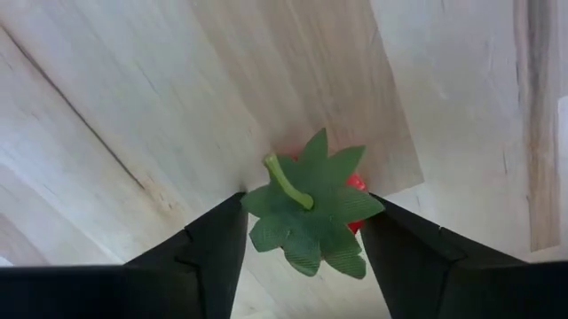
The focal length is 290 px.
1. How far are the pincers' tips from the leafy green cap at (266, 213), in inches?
1.0 inches
